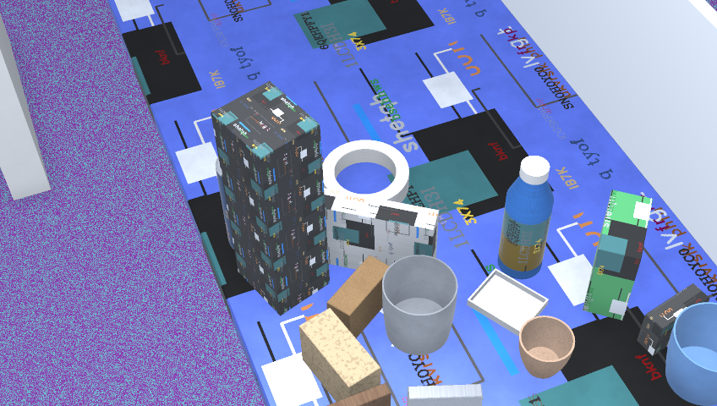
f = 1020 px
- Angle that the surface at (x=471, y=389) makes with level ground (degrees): 0 degrees
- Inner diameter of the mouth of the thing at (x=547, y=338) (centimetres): 5.3 centimeters
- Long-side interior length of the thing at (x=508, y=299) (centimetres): 6.7 centimeters
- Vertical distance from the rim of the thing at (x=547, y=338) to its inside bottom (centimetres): 4.3 centimeters
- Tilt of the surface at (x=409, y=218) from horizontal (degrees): 0 degrees
